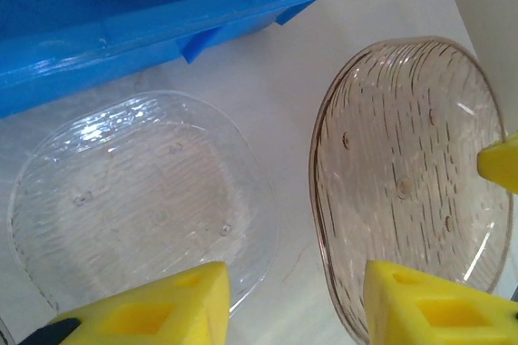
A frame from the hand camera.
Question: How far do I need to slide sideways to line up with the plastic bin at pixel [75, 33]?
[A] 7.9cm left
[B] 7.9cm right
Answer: [A]

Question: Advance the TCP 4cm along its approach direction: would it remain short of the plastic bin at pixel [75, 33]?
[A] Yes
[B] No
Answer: [A]

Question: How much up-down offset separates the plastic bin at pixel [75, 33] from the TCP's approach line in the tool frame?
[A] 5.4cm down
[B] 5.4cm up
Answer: [B]

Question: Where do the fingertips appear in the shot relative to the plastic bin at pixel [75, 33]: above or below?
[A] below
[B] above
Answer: [A]

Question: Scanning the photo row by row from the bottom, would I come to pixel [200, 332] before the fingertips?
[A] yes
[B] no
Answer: [A]

